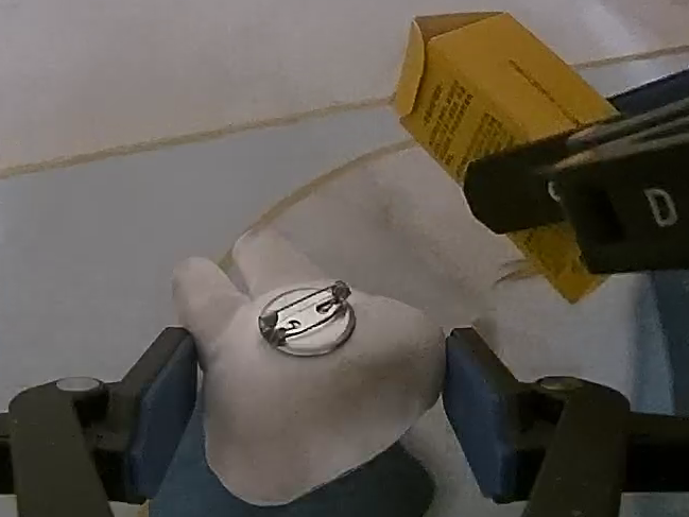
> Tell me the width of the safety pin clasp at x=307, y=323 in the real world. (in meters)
0.017 meters
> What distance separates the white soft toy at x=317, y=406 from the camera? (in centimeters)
13.5 centimeters
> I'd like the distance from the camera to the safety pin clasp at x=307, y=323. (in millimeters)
141 millimeters
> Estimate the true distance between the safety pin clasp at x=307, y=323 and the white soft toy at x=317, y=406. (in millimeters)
15 millimeters
